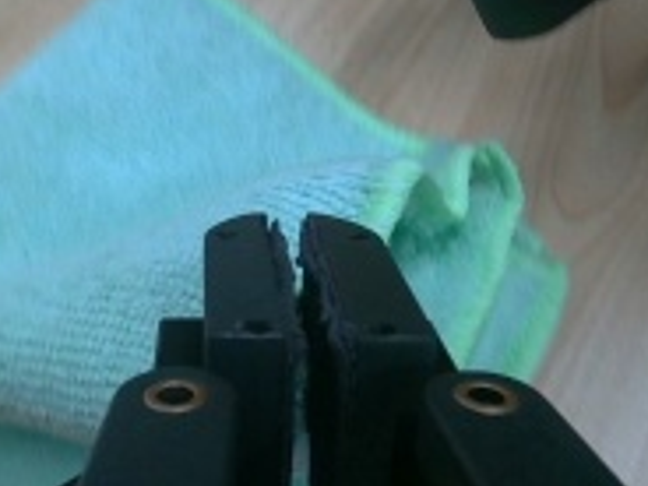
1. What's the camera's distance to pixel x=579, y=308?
200 mm
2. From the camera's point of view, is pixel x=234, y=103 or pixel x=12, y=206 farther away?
pixel x=234, y=103
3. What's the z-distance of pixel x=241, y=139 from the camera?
186 mm
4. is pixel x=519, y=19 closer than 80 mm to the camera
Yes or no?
no
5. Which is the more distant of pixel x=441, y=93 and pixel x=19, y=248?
pixel x=441, y=93
